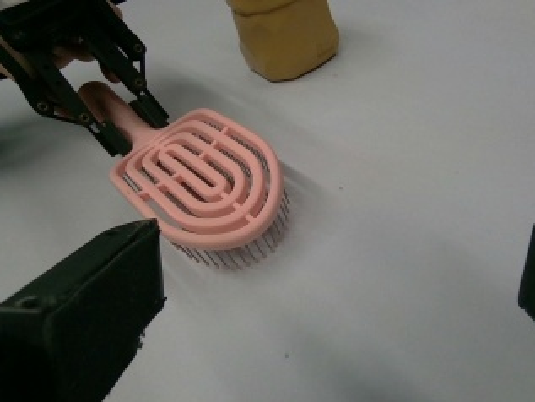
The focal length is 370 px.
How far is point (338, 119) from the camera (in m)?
0.258
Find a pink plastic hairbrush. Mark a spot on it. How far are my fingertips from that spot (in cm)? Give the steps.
Where the fingertips would meet: at (332, 224), depth: about 11.2 cm
Pink plastic hairbrush: at (198, 176), depth: about 19.9 cm
Forward = object depth - fingertip depth = 19.9 - 11.2 = 8.7 cm
Right of the fingertips: about -6.6 cm
Down from the fingertips: about -2.1 cm
Total distance = sqrt(forward^2 + right^2 + down^2) = sqrt(8.7^2 + (-6.6)^2 + (-2.1)^2) = 11.1 cm
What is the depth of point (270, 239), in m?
0.199
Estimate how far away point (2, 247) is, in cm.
24.1
